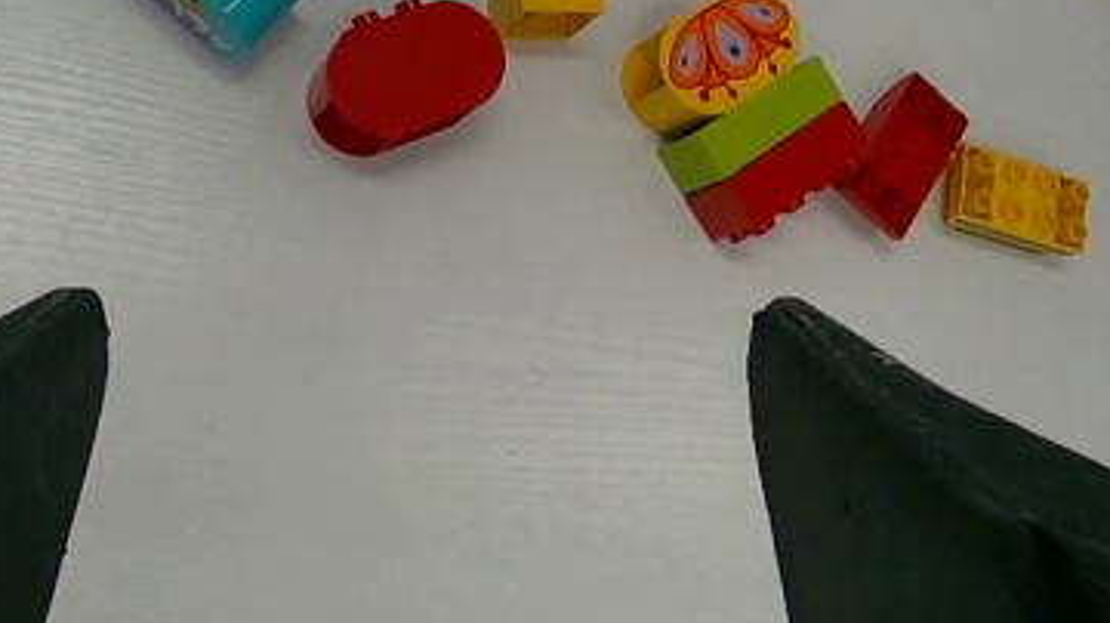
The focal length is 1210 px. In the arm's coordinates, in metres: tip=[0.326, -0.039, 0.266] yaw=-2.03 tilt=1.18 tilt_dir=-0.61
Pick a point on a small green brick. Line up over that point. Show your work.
Small green brick: at (710, 155)
Where the gripper would land: (170, 433)
Error right in the picture ≈ 0.174 m
Error up in the picture ≈ 0.099 m
Picture right, in the arm's axes = (cos(yaw), sin(yaw)) = (cos(-2.03), sin(-2.03)) = (-0.443, -0.896)
Picture up, in the arm's axes = (-sin(yaw), cos(yaw)) = (0.896, -0.443)
Move = error right × picture right + error up × picture up = 0.174 × (-0.443, -0.896) + 0.099 × (0.896, -0.443) = (0.012, -0.200) m
Goal = tip + move = (0.326, -0.039) + (0.012, -0.200) = (0.338, -0.239) m
Length of the move = √(0.012² + (-0.200)²) = 0.200 m
Lined up to begin with (within 0.02 m)? 0.200 ≥ 0.02, so no
